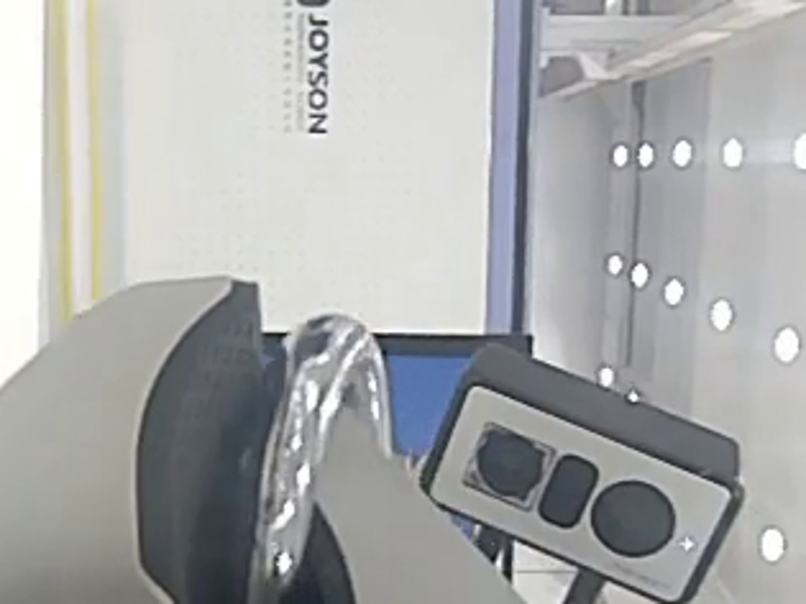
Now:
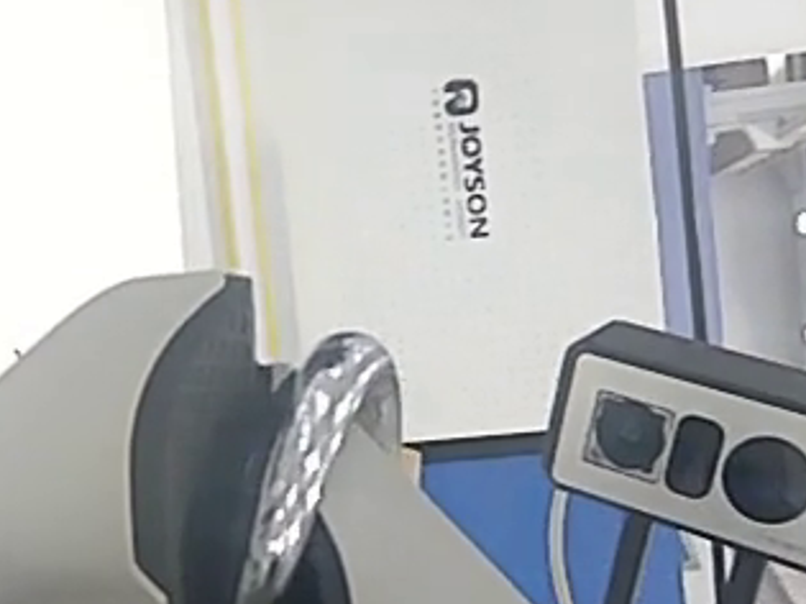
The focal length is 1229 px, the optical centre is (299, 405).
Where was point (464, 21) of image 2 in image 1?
out of view
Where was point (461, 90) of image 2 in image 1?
out of view
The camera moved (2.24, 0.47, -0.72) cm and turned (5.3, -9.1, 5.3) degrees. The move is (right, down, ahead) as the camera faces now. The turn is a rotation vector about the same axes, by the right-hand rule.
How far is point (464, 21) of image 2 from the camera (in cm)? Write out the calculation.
Match in image 1: out of view, so can't triangulate
Depth ≈ 312.2 cm
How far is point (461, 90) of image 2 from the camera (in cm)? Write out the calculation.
Match in image 1: out of view, so can't triangulate
Depth ≈ 314.2 cm
